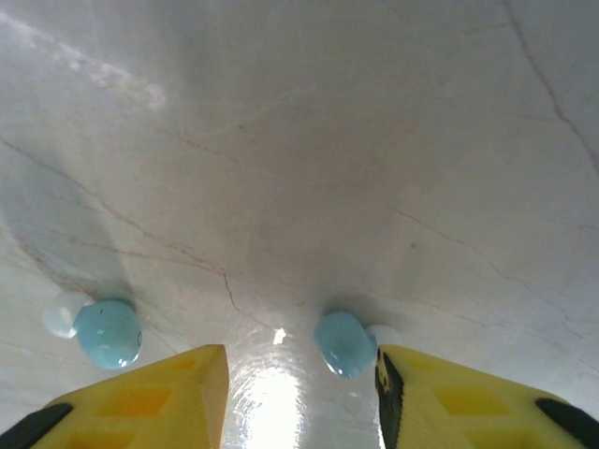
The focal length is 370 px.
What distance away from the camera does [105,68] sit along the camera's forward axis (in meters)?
0.063

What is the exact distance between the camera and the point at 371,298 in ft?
0.341

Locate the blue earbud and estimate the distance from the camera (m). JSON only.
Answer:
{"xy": [344, 343], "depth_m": 0.099}

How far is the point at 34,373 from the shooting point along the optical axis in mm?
134

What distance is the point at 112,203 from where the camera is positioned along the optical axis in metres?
0.082

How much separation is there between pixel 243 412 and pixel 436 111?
0.141 metres

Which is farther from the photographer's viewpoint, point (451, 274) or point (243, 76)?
point (451, 274)

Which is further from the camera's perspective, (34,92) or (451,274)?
(451,274)

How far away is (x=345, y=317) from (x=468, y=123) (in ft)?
0.197

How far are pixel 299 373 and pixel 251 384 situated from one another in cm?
2.0

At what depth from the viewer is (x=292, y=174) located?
0.252 feet

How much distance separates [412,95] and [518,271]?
6.0cm

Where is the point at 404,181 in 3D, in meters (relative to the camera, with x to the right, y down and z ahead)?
(0.023, -0.009, 0.078)

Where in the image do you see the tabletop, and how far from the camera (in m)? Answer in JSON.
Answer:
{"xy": [327, 140], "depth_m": 0.072}

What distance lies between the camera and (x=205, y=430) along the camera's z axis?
7.3 cm

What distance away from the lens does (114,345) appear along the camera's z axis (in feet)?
0.325

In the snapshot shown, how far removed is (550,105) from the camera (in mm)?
67

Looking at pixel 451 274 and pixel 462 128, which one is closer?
pixel 462 128

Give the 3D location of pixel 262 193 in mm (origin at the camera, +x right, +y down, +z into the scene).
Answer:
(-7, -7, 80)
